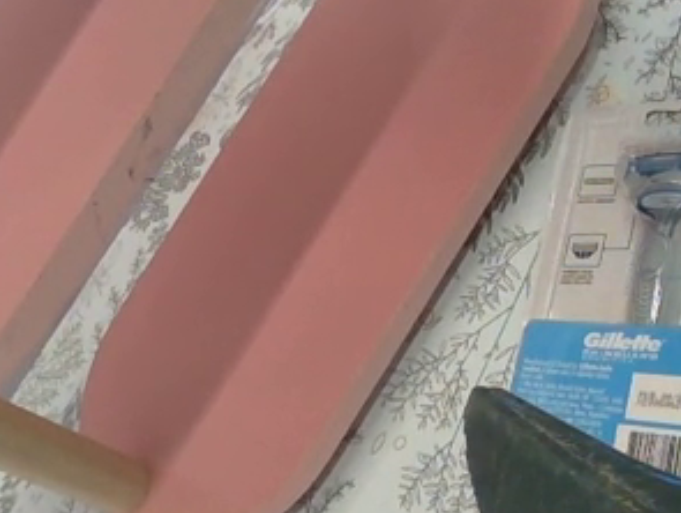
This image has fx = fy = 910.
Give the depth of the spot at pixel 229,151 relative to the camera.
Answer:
Approx. 536 millimeters
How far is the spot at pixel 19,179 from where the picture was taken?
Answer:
Approx. 324 millimeters
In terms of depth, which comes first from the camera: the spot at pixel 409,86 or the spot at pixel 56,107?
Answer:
The spot at pixel 56,107
